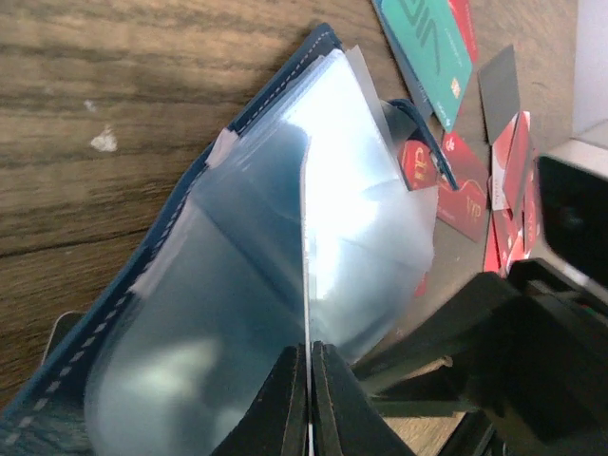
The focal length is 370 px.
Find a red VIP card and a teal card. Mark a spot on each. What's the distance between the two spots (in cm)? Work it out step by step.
Red VIP card: pixel (461, 208), depth: about 24.0 cm
Teal card: pixel (423, 26), depth: about 18.2 cm
Gap in the image plane: about 9.6 cm
Depth gap = 24.0 - 18.2 = 5.8 cm
Straight-line distance = sqrt(gap in the image plane^2 + depth gap^2) = sqrt(9.6^2 + 5.8^2) = 11.2 cm
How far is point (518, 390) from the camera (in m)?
0.149
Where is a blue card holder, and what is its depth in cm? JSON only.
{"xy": [43, 420], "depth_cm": 7.8}
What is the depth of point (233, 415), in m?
0.109
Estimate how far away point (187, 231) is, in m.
0.096
